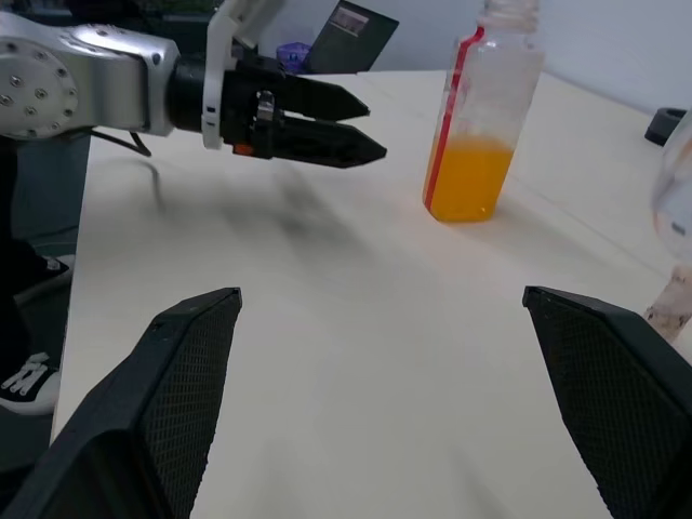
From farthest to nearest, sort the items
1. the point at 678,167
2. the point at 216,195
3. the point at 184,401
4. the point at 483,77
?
the point at 216,195
the point at 483,77
the point at 678,167
the point at 184,401

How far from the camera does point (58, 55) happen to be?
0.241 meters

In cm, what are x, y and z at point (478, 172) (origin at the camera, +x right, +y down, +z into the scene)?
(10.7, -6.8, 32.6)

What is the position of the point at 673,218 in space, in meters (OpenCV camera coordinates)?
(0.132, -0.017, 0.167)

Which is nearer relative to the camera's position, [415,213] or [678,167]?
[678,167]

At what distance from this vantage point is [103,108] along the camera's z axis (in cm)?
26.5

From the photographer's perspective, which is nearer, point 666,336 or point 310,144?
point 666,336

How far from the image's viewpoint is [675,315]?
0.195m

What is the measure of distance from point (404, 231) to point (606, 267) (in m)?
0.151

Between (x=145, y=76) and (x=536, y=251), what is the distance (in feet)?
0.988

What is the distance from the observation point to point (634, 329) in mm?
72

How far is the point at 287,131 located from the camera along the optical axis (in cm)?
27.0

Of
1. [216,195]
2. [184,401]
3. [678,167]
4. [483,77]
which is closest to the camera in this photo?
[184,401]

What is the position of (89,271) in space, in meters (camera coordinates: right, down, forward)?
(-0.159, 0.007, 0.267)

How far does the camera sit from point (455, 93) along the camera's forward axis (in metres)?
0.292

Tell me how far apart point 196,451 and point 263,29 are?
0.258 meters

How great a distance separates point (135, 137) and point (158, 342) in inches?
15.34

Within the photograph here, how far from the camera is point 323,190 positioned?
373 millimetres

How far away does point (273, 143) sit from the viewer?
0.273m

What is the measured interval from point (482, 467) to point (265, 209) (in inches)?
9.38

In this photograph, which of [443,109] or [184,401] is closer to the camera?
[184,401]

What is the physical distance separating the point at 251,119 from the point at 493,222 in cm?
21.1

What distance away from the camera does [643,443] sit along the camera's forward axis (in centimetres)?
6.4
